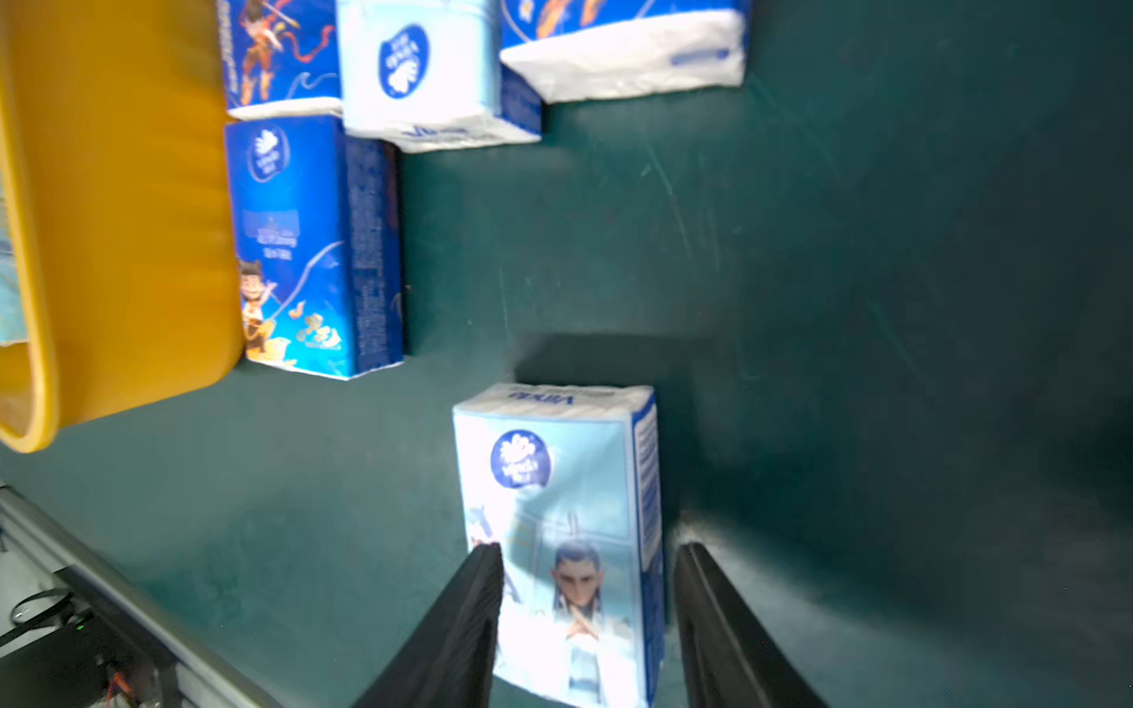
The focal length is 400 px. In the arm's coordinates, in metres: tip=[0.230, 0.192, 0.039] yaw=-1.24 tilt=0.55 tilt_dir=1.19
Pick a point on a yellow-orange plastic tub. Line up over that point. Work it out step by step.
Yellow-orange plastic tub: pixel (112, 99)
Where the gripper would land: (573, 576)
Gap right in the picture ≈ -0.160 m
Gap up in the picture ≈ 0.123 m
Picture right, in the arm's axes = (cos(yaw), sin(yaw)) = (cos(-1.24), sin(-1.24)) = (0.325, -0.946)
Picture up, in the arm's axes = (-sin(yaw), cos(yaw)) = (0.946, 0.325)
Move = gap right × picture right + gap up × picture up = -0.160 × (0.325, -0.946) + 0.123 × (0.946, 0.325) = (0.064, 0.191) m
Target = tip + move = (0.230, 0.192) + (0.064, 0.191) = (0.294, 0.383) m
Length of the move = √(0.064² + 0.191²) = 0.201 m
Lined up to begin with (within 0.02 m)? 0.201 ≥ 0.02, so no
